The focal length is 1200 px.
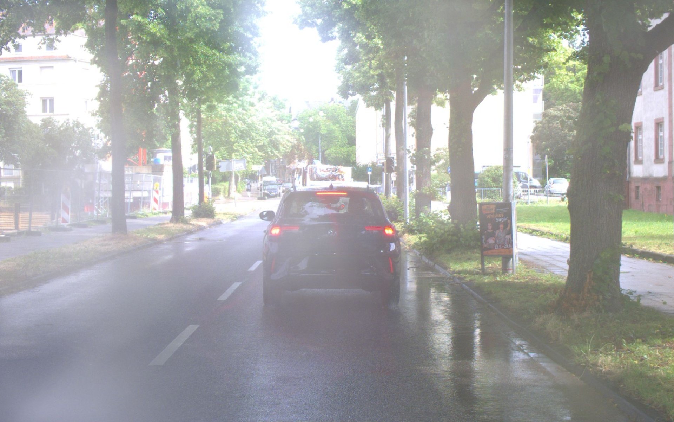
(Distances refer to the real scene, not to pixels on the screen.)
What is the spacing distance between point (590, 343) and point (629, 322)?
149 centimetres

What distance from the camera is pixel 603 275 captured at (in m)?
12.3

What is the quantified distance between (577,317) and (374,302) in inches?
123

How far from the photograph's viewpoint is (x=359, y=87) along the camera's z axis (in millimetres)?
62166

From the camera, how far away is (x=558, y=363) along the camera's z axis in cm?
1097

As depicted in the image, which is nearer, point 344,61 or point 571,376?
point 571,376

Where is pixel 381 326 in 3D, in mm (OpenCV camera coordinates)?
(562, 1442, 14574)

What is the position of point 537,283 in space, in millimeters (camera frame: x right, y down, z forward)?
(3138, 1188, 18622)

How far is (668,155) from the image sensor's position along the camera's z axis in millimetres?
55494

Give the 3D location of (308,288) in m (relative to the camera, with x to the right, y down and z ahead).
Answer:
(-0.33, 0.99, 14.60)

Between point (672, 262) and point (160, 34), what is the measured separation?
24.2m

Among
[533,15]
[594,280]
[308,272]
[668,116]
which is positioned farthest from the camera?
[668,116]

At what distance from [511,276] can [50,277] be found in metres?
8.06

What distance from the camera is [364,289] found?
48.0 ft

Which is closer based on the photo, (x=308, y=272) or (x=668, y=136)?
(x=308, y=272)

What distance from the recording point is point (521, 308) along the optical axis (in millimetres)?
14899

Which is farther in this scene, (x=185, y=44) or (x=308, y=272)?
(x=185, y=44)

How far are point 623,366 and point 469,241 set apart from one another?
1522 centimetres

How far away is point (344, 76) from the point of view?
6036 cm

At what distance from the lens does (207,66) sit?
43763mm

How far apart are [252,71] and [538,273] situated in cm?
2500

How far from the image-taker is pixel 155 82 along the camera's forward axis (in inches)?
1711

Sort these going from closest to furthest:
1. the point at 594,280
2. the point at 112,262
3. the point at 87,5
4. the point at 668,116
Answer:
the point at 594,280 < the point at 112,262 < the point at 87,5 < the point at 668,116
